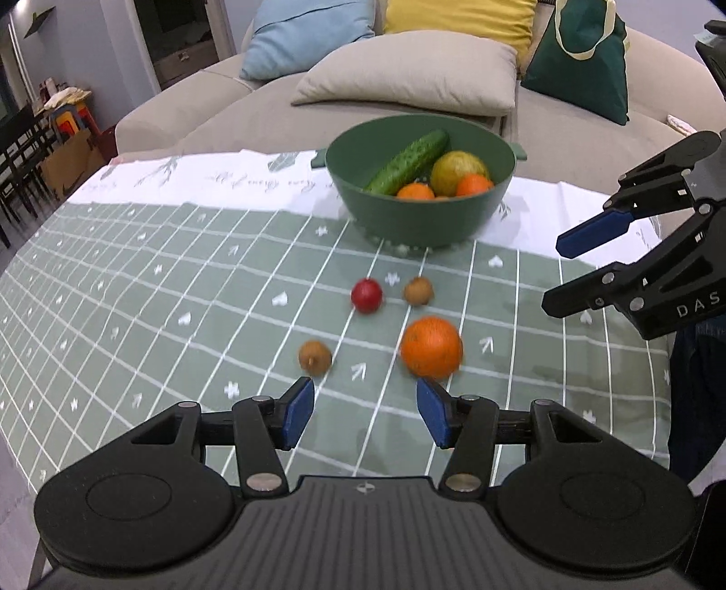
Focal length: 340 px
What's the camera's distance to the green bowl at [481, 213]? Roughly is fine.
0.28 meters
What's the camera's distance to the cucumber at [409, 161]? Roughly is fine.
0.35 meters
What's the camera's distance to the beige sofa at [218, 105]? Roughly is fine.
0.77 meters
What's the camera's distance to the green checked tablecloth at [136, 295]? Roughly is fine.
0.34 meters
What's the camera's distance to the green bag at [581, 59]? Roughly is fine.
0.44 meters
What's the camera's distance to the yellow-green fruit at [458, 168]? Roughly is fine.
0.33 meters
